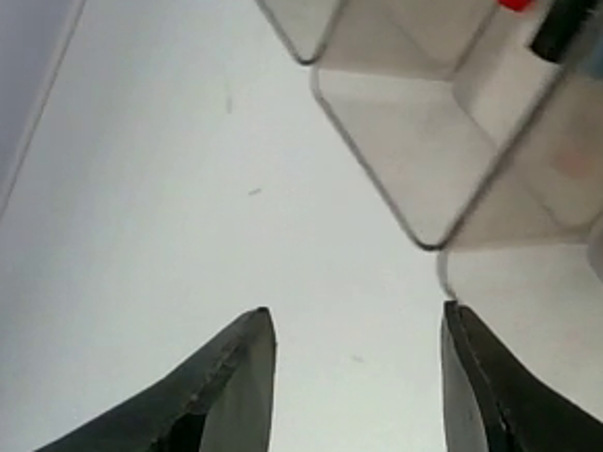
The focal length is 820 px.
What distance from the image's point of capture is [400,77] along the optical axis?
274 millimetres

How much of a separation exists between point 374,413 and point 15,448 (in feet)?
1.92

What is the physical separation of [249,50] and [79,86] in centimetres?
26.0

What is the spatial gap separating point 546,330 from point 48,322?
21.31 inches

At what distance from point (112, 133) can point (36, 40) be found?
0.14 metres

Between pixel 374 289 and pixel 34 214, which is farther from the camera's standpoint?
pixel 34 214

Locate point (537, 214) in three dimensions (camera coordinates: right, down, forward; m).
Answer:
(0.065, -0.003, 0.220)

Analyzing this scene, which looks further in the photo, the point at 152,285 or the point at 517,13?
the point at 152,285

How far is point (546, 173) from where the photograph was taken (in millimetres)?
212

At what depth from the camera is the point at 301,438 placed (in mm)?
379

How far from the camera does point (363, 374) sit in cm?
33.9

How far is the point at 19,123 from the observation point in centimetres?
74.0

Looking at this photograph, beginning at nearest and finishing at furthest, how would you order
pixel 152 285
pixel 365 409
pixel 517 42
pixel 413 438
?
pixel 517 42 < pixel 413 438 < pixel 365 409 < pixel 152 285

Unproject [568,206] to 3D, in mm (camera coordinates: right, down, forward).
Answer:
(76, -5, 225)

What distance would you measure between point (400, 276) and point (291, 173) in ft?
0.30

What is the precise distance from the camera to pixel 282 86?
386 mm

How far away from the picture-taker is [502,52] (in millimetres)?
261

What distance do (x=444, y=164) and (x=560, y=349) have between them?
6.8 cm

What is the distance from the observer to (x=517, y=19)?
257mm

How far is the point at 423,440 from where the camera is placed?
1.008ft

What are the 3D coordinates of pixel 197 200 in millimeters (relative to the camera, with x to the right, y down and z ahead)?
(-56, -14, 464)

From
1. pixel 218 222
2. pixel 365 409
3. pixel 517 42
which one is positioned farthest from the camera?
pixel 218 222

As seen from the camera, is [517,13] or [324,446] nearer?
[517,13]
